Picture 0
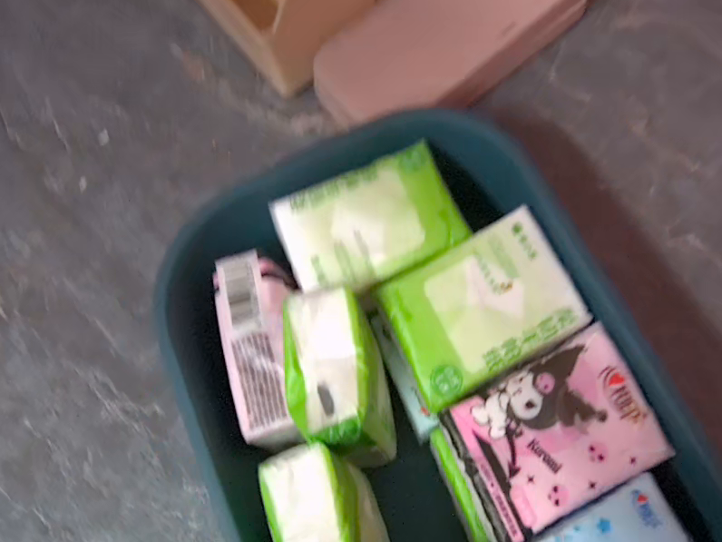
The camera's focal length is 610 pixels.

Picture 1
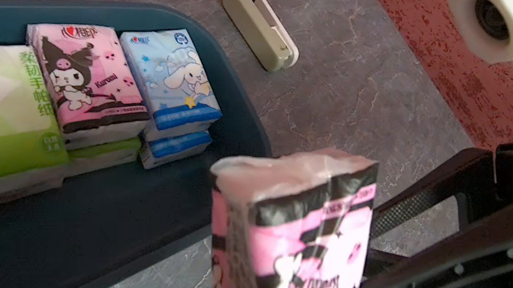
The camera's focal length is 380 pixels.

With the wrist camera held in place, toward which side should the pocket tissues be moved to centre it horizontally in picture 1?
right

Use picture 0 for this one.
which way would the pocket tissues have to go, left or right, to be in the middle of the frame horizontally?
left

